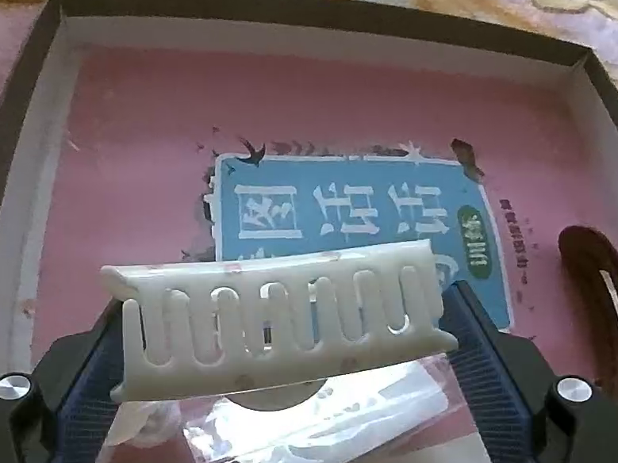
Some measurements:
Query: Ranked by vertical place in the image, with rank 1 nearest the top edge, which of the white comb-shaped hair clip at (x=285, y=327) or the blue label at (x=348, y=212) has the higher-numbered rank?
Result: The white comb-shaped hair clip.
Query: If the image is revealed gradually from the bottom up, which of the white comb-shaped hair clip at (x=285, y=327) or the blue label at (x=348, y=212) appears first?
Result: The white comb-shaped hair clip.
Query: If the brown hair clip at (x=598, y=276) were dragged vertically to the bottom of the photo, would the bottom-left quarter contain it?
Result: No.
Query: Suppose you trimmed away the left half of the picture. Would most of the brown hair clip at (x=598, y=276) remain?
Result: Yes.
